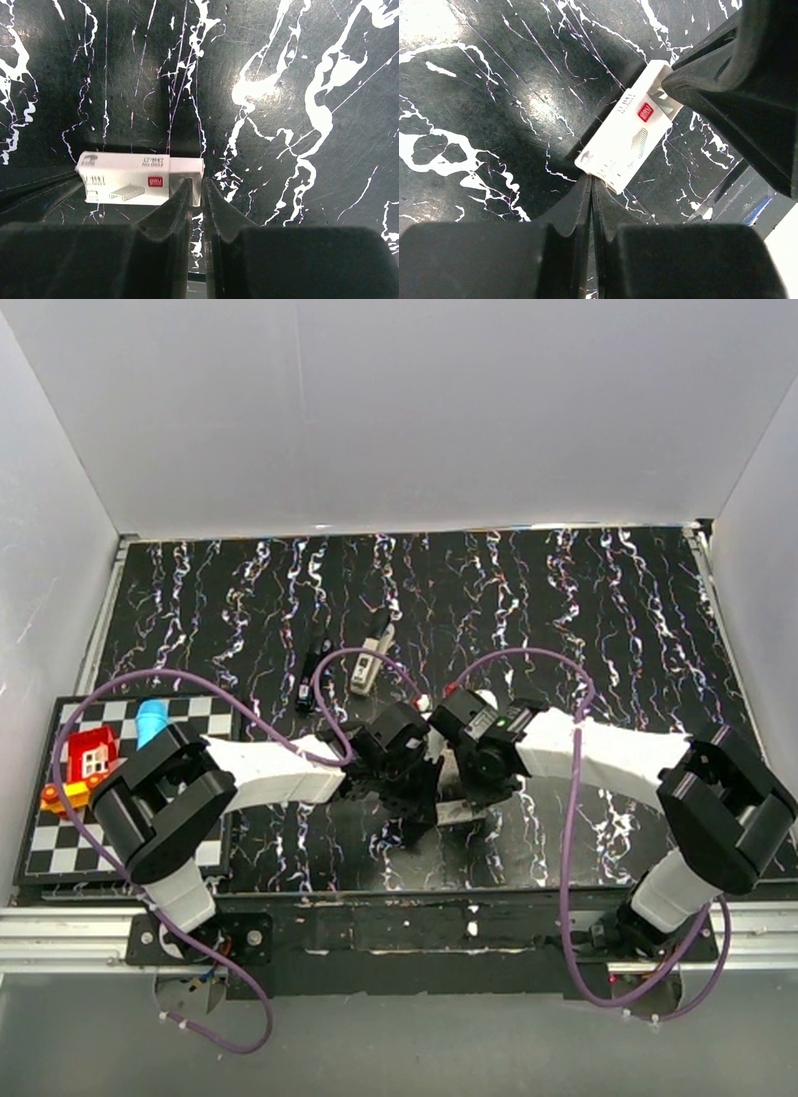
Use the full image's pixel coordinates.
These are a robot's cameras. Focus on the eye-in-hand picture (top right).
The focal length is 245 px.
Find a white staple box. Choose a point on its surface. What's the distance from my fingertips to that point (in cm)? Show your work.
Where the fingertips would meet: pixel (591, 181), depth ≈ 14.9 cm
White staple box: pixel (625, 133), depth ≈ 13.2 cm
Ahead = object depth − fingertip depth = 13.2 − 14.9 = -1.7 cm
Right of the fingertips ≈ 1.9 cm
Down from the fingertips ≈ -2.8 cm
Distance = √(ahead² + right² + down²) = √((-1.7)² + 1.9² + (-2.8)²) = 3.8 cm
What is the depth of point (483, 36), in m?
0.105
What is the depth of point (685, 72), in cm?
10.4
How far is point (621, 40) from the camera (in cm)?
13.1
